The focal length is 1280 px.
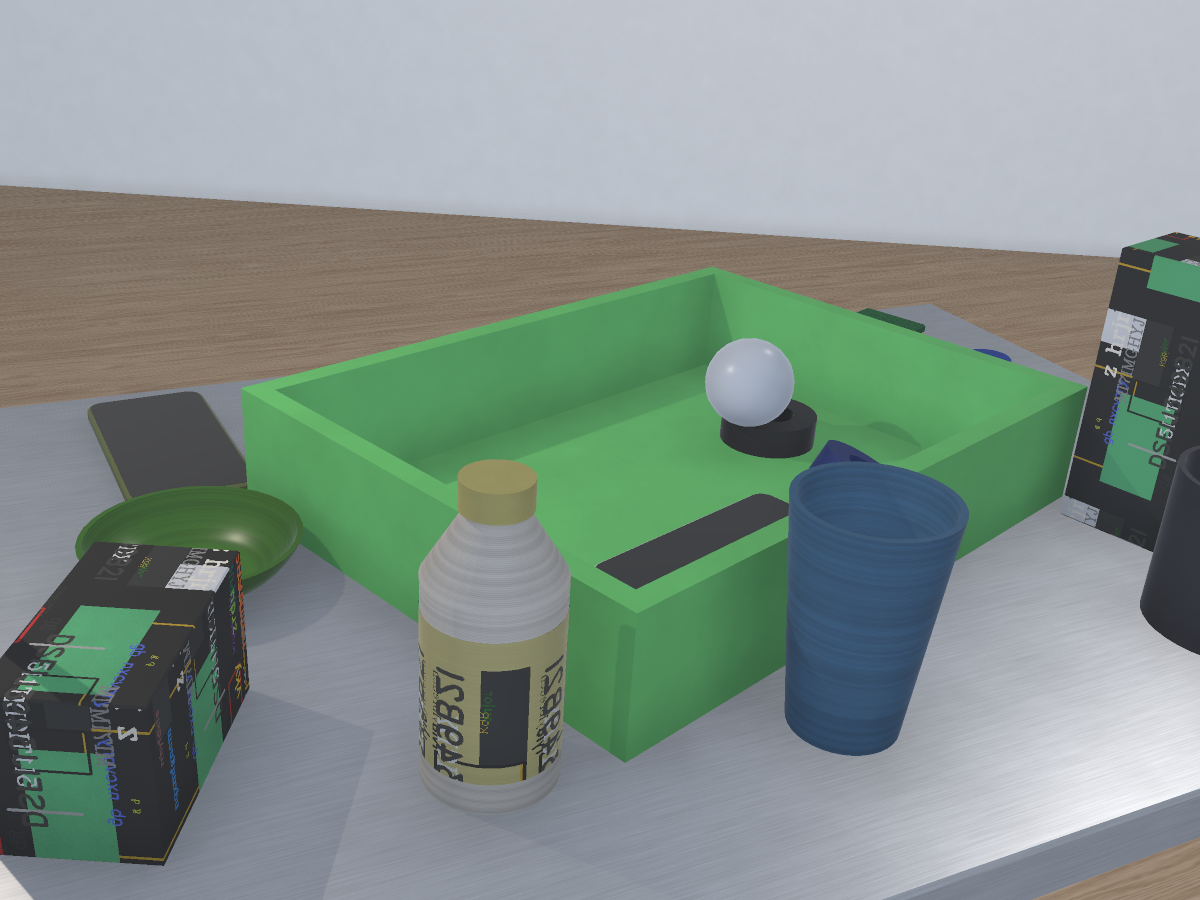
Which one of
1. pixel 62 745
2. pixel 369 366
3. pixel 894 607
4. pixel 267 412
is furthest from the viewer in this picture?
pixel 369 366

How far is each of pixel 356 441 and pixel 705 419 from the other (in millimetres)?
306

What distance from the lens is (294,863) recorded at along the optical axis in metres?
0.482

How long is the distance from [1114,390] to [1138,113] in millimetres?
3457

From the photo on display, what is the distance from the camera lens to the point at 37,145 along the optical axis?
395.4 centimetres

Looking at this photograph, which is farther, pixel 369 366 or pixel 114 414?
pixel 114 414

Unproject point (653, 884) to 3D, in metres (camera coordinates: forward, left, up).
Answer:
(0.483, -0.020, -0.164)

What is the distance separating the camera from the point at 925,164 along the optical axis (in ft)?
12.735

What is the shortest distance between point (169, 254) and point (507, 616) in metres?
3.240

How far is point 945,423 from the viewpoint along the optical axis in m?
0.842

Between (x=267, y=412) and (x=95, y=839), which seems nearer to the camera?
(x=95, y=839)

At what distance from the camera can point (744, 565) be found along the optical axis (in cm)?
56.2

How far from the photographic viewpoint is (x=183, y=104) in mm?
3886

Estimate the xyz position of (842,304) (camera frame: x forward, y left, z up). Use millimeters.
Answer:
(3389, -642, 385)

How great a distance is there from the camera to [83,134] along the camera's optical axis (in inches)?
154.92

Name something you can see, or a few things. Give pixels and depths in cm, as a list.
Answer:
- box [120, 702]: 44.8 cm

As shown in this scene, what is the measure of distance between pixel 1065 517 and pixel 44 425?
64.5 cm

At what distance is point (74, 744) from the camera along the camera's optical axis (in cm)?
45.4
